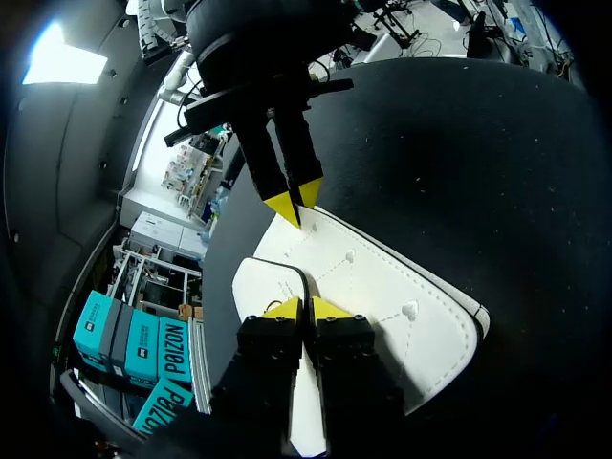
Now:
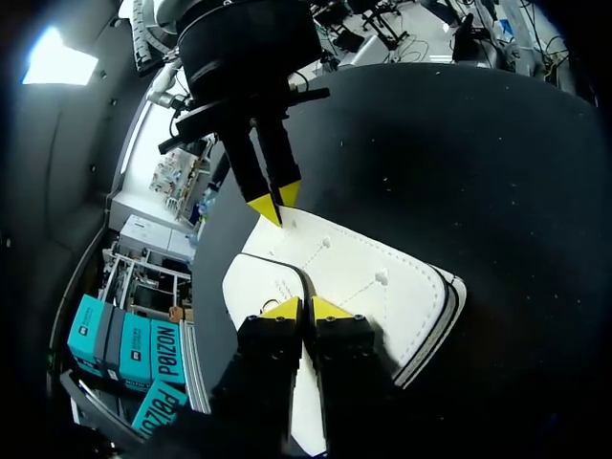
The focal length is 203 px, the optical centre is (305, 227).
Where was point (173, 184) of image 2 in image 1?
[185, 181]
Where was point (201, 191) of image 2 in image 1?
[213, 189]
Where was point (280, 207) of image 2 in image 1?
[300, 208]
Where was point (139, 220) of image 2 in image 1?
[150, 217]
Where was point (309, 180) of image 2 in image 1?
[331, 177]
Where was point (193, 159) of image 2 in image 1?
[206, 157]
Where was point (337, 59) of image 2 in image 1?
[349, 58]
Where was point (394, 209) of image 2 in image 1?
[427, 212]
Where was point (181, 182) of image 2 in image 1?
[193, 180]
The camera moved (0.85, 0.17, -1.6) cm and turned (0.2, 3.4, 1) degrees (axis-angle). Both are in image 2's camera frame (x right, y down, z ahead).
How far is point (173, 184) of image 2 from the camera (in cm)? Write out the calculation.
Same point in image 1: (185, 181)
Lens distortion: too large to triangulate
Estimated depth ≈ 419.4 cm
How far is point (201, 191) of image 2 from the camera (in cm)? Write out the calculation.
Same point in image 1: (213, 189)
Lens distortion: too large to triangulate
Estimated depth ≈ 418.1 cm
